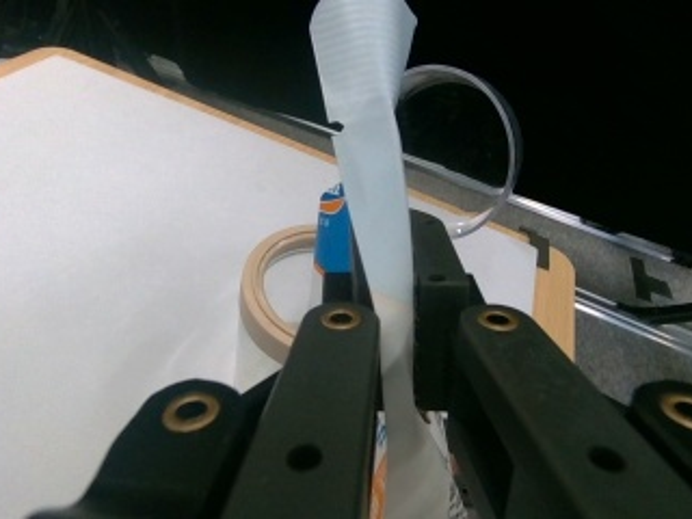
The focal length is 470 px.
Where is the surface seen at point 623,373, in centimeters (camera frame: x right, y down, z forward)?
(73.8, 30.2, 121.5)

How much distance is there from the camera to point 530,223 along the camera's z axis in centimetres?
156.0

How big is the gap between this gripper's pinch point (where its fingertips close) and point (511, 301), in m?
0.29

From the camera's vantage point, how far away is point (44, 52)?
47.7 centimetres

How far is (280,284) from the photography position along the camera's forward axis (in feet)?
0.79

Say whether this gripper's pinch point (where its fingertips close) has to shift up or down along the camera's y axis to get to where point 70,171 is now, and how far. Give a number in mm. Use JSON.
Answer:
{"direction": "up", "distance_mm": 70}

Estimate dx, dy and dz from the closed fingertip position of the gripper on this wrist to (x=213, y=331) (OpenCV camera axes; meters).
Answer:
(-0.097, 0.044, 0.187)

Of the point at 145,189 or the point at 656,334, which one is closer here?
the point at 145,189

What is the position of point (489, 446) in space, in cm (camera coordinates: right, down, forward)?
(2.1, 2.8, 6.8)

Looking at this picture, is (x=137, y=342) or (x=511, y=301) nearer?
(x=137, y=342)

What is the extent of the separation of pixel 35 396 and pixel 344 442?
26.1 centimetres

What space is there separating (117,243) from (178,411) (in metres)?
0.30

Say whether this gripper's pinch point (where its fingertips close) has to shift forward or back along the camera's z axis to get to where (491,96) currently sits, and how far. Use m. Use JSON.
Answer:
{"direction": "forward", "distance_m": 0.083}

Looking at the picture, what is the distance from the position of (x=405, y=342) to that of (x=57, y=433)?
0.23 metres

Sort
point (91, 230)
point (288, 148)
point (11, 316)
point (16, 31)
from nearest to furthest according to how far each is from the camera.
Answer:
point (11, 316), point (91, 230), point (288, 148), point (16, 31)

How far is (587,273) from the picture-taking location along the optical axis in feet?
4.76

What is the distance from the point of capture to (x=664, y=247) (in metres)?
1.51

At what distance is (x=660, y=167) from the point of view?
1.21m

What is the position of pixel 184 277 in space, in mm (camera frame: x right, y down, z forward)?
(-109, 13, 322)

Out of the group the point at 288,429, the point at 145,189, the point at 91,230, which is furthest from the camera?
the point at 145,189

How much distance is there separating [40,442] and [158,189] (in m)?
0.20

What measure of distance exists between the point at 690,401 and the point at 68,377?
28.6 centimetres

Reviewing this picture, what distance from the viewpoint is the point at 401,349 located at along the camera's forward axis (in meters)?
0.09

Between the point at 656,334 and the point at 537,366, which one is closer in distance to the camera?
the point at 537,366

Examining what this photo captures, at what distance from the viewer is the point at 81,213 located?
1.116ft

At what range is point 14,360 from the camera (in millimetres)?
261

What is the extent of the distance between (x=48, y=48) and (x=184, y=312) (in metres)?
0.37
